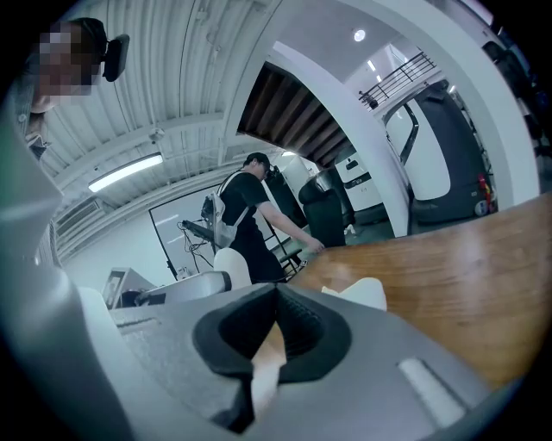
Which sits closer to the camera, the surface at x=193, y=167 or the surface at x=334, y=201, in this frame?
surface at x=334, y=201
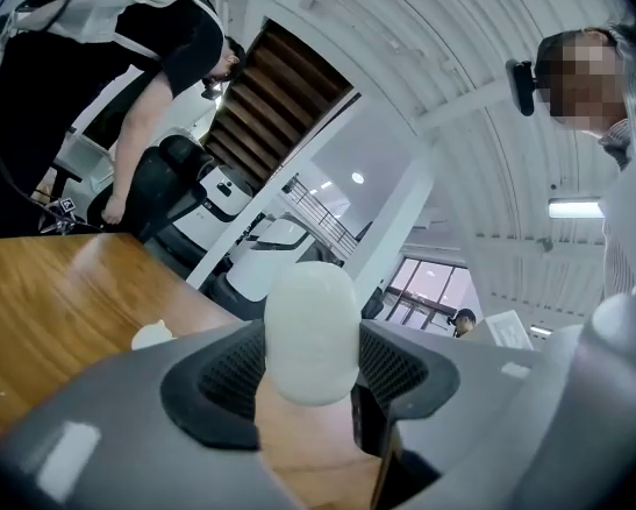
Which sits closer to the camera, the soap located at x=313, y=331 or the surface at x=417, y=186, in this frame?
soap located at x=313, y=331
